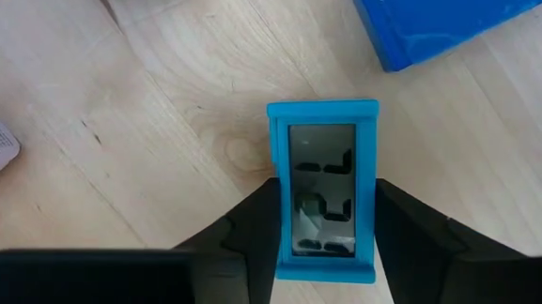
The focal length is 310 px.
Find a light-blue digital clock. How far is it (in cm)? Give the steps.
Location: (322, 130)
Endpoints: (323, 101), (323, 281)
Apparent size = 281 - 101 = 180 px
Real size ≈ 6.1 cm
Depth = focal length · real size / apparent size = 310 · 6.1 / 180 = 10.5 cm
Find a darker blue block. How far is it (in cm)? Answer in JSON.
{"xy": [426, 5], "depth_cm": 9.1}
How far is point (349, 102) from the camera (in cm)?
9.6
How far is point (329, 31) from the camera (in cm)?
10.9
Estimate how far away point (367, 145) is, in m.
0.097
